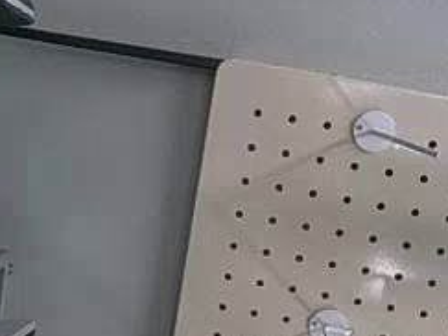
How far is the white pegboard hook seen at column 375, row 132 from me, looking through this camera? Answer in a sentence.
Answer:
It's 324 mm away.
